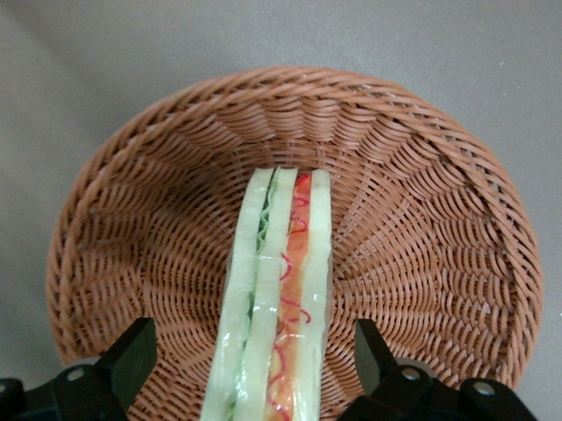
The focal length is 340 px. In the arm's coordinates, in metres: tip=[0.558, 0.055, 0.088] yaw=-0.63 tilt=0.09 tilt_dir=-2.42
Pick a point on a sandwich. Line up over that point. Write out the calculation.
Sandwich: at (277, 306)
Going straight down, the gripper lands at: (258, 323)
Gap right in the image ≈ 0.009 m
Gap up in the image ≈ 0.009 m
Image right, in the arm's axes = (cos(yaw), sin(yaw)) = (cos(-0.63), sin(-0.63)) = (0.808, -0.589)
Image up, in the arm's axes = (-sin(yaw), cos(yaw)) = (0.589, 0.808)
Move = gap right × image right + gap up × image up = 0.009 × (0.808, -0.589) + 0.009 × (0.589, 0.808) = (0.013, 0.002) m
Goal = tip + move = (0.558, 0.055) + (0.013, 0.002) = (0.571, 0.057) m
Length of the move = √(0.013² + 0.002²) = 0.013 m
Lined up before moving (within 0.02 m)? 0.013 < 0.02, so yes
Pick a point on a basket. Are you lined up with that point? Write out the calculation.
Basket: at (158, 211)
Going straight down, the gripper lands at: (258, 323)
Gap right in the image ≈ -0.073 m
Gap up in the image ≈ 0.037 m
Image right, in the arm's axes = (cos(yaw), sin(yaw)) = (cos(-0.63), sin(-0.63)) = (0.808, -0.589)
Image up, in the arm's axes = (-sin(yaw), cos(yaw)) = (0.589, 0.808)
Move = gap right × image right + gap up × image up = -0.073 × (0.808, -0.589) + 0.037 × (0.589, 0.808) = (-0.037, 0.073) m
Goal = tip + move = (0.558, 0.055) + (-0.037, 0.073) = (0.521, 0.128) m
Length of the move = √((-0.037)² + 0.073²) = 0.082 m
Lined up (within 0.02 m)? 0.082 ≥ 0.02, so no
